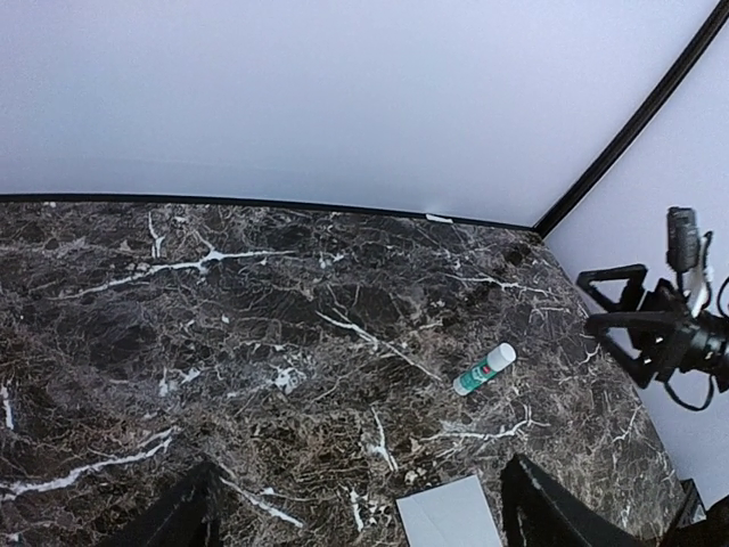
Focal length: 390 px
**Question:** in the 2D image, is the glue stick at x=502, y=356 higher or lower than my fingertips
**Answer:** In the 2D image, the glue stick at x=502, y=356 appears higher than the fingertips.

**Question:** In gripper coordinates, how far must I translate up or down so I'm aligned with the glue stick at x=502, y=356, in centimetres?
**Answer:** Shift 15.1 centimetres down.

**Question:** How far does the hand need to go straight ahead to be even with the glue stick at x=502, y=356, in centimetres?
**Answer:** About 26.3 centimetres along the axis.

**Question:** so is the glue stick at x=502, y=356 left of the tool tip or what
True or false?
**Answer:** false

